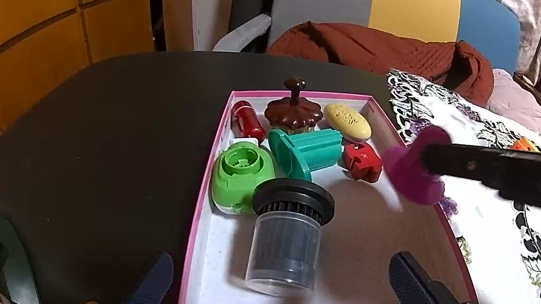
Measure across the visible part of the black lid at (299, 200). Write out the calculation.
Actual span ≈ 5.4 cm
Edges: (254, 193), (334, 206)
Apparent span = √((334 − 254)² + (206 − 193)²) = 81 px
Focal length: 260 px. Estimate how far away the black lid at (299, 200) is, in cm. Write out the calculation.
Depth = focal length × actual span ÷ apparent span = 260 × 5.4 ÷ 81 = 17.3 cm
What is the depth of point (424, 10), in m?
0.75
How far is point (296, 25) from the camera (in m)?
0.90
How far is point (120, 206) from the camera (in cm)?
21.3
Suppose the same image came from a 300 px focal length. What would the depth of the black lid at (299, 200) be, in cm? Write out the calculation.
Depth = focal length × actual span ÷ apparent span = 300 × 5.4 ÷ 81 = 20.0 cm
